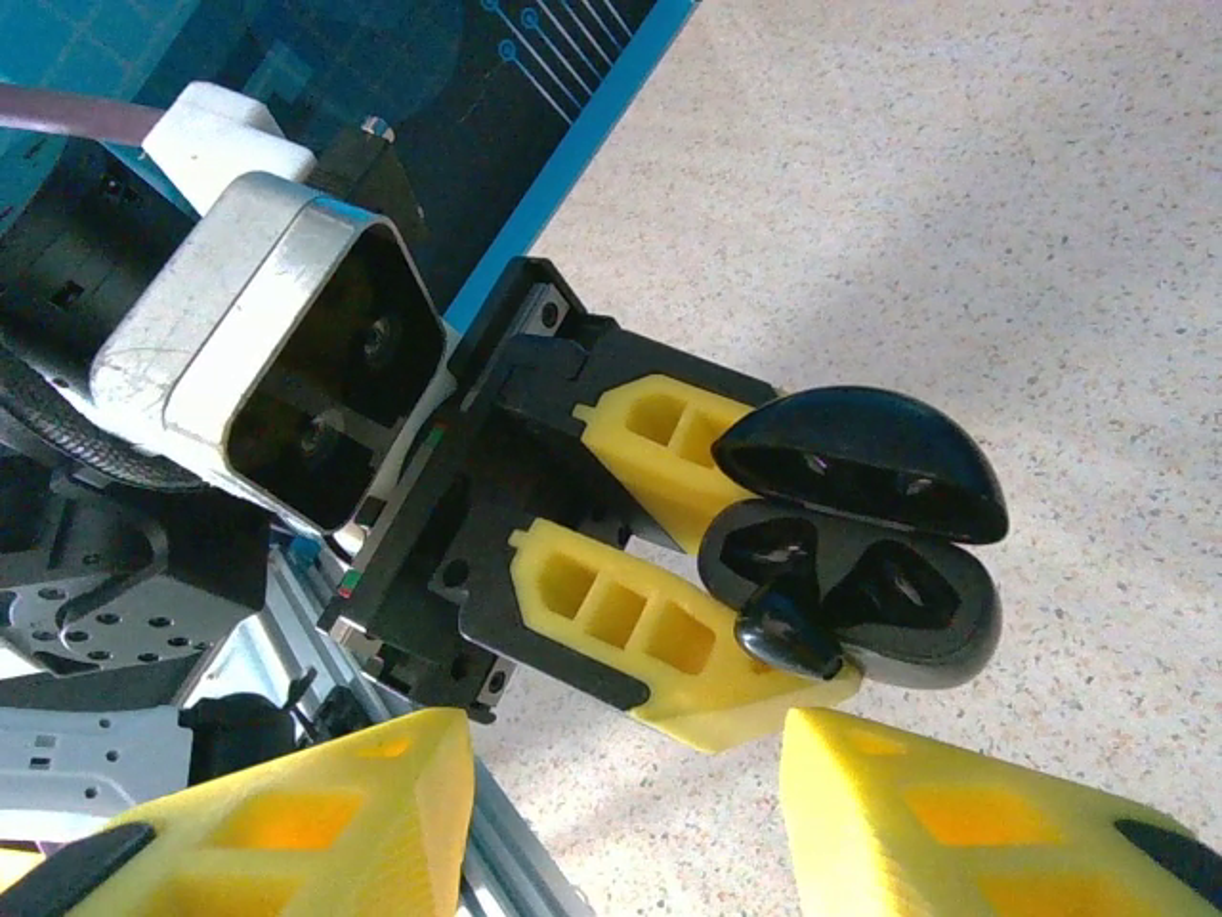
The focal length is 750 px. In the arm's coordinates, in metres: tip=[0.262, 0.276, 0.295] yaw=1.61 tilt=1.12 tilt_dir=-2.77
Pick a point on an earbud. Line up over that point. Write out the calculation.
Earbud: at (787, 637)
Going straight down, the gripper lands at: (1029, 867)
Gap right in the picture ≈ 0.013 m, ignoring height (the point only appears left of the landing spot because of the viewpoint)
Gap up in the picture ≈ 0.019 m
Picture right, in the arm's axes = (cos(yaw), sin(yaw)) = (cos(1.61), sin(1.61)) = (-0.039, 0.999)
Picture up, in the arm's axes = (-sin(yaw), cos(yaw)) = (-0.999, -0.039)
Move = gap right × picture right + gap up × picture up = 0.013 × (-0.039, 0.999) + 0.019 × (-0.999, -0.039) = (-0.019, 0.012) m
Target = tip + move = (0.262, 0.276) + (-0.019, 0.012) = (0.243, 0.288) m
Length of the move = √((-0.019)² + 0.012²) = 0.022 m
Lined up already (within 0.02 m)? 0.022 ≥ 0.02, so no
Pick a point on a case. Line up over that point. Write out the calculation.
Case: at (927, 612)
Going straight down, the gripper lands at: (1029, 867)
Gap right in the picture ≈ 0.032 m, ignoring height (the point only appears left of the landing spot because of the viewpoint)
Gap up in the picture ≈ 0.021 m
Picture right, in the arm's axes = (cos(yaw), sin(yaw)) = (cos(1.61), sin(1.61)) = (-0.039, 0.999)
Picture up, in the arm's axes = (-sin(yaw), cos(yaw)) = (-0.999, -0.039)
Move = gap right × picture right + gap up × picture up = 0.032 × (-0.039, 0.999) + 0.021 × (-0.999, -0.039) = (-0.022, 0.031) m
Target = tip + move = (0.262, 0.276) + (-0.022, 0.031) = (0.240, 0.307) m
Length of the move = √((-0.022)² + 0.031²) = 0.038 m
Lined up already (within 0.02 m)? 0.038 ≥ 0.02, so no
